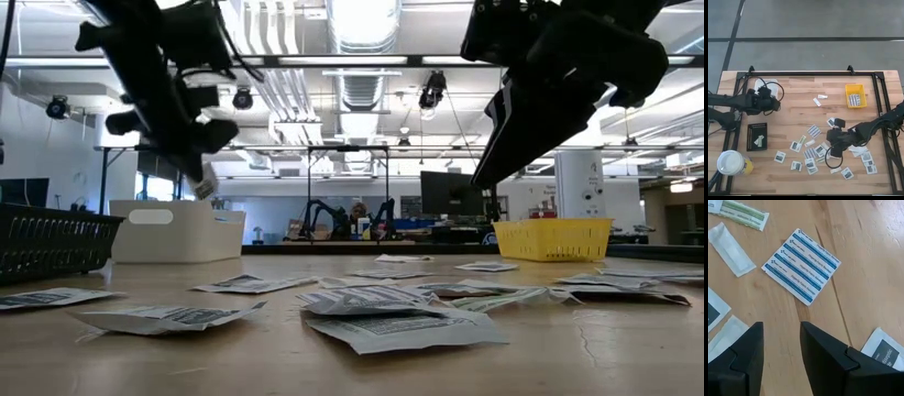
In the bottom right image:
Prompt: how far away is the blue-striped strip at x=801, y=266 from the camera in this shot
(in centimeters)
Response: 20.7 cm

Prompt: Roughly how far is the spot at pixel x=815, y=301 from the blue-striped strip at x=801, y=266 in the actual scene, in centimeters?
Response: 3.8 cm

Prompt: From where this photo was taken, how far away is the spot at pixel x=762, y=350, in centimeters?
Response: 8.6 cm

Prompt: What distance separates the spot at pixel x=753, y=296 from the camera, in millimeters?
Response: 182 mm

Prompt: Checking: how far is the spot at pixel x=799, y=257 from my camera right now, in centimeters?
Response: 21.0 cm

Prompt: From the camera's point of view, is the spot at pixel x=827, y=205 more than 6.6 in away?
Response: yes

